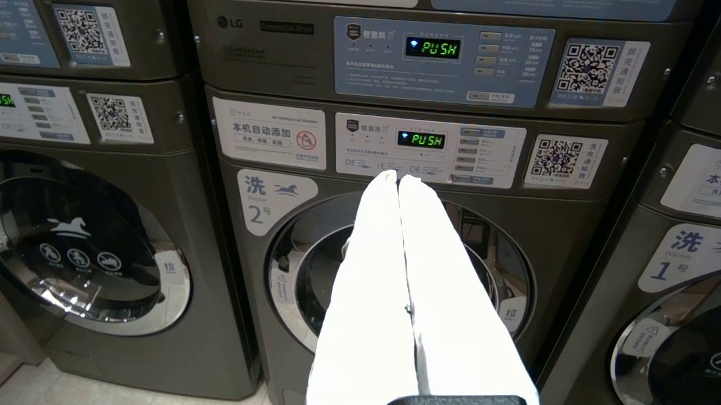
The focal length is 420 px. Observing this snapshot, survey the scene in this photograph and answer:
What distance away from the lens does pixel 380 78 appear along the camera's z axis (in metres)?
0.588

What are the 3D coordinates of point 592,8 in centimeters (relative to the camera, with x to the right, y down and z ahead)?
(27.7, -23.2, 50.7)

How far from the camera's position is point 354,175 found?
0.687 meters

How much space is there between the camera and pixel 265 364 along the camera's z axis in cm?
108.5

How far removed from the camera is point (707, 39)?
1.758 ft

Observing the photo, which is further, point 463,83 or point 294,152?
point 294,152

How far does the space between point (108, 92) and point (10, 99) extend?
0.184 m

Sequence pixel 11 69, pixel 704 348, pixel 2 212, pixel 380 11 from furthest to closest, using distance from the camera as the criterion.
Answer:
pixel 2 212 → pixel 704 348 → pixel 11 69 → pixel 380 11

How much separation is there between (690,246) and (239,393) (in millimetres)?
1140

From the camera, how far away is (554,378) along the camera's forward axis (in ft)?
3.055

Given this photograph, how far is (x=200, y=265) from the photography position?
913 millimetres

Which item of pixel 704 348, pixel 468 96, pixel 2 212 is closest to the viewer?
pixel 468 96

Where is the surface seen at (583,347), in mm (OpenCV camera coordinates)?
(454, 295, 843)

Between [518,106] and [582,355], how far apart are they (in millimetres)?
577

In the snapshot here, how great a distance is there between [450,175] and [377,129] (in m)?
0.137

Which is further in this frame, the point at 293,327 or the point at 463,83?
the point at 293,327

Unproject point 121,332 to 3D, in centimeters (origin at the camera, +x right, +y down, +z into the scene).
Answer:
(-61.6, 33.5, 106.3)

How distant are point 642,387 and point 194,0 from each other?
3.492 ft

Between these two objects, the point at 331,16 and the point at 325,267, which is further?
the point at 325,267

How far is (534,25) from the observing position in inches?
20.62

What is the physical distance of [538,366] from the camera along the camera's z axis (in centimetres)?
95.3

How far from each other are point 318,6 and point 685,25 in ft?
1.498

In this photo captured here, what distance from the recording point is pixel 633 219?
2.210ft
